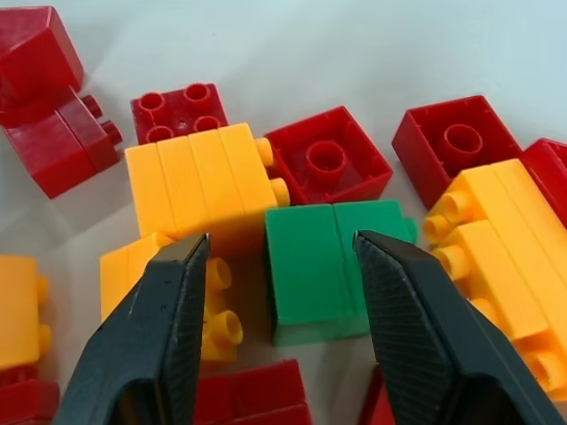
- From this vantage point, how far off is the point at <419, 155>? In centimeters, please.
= 13.7
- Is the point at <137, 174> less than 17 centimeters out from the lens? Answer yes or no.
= Yes.
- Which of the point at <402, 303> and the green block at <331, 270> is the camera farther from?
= green block at <331, 270>
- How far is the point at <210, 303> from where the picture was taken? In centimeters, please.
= 10.4
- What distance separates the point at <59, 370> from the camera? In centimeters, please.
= 10.8
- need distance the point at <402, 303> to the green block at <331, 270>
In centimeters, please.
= 3.2
